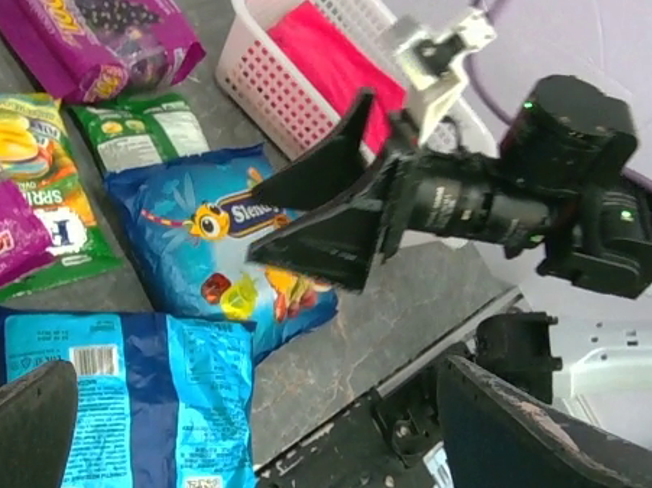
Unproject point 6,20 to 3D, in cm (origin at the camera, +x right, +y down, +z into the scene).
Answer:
(-26.6, -18.6, 50.6)

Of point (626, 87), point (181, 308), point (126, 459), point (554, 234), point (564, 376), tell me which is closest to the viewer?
point (126, 459)

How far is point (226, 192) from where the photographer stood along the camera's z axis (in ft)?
1.783

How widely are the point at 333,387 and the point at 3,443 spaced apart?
51.5 centimetres

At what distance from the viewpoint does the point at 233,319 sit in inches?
19.71

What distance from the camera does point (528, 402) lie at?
0.361ft

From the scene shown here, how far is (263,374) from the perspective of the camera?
0.547 metres

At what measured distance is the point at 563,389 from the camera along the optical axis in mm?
567

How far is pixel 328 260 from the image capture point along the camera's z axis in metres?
0.413

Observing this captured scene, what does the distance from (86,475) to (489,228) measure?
1.019 ft

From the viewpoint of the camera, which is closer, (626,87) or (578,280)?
(578,280)

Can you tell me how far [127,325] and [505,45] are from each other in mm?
659

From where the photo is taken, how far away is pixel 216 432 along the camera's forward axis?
1.422ft

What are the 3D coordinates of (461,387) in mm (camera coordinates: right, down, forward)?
(27, 29, 129)

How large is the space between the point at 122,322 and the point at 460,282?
519 millimetres

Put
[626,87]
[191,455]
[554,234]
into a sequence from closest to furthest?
[191,455]
[554,234]
[626,87]

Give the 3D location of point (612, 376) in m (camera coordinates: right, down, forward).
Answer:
(0.247, 0.116, 0.562)

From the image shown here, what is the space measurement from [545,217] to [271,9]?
18.03 inches

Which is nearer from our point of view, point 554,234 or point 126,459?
point 126,459

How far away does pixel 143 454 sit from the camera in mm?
396

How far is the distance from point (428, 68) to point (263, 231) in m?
0.221

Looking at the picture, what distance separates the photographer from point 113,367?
15.95 inches

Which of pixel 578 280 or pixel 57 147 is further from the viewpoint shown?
pixel 57 147
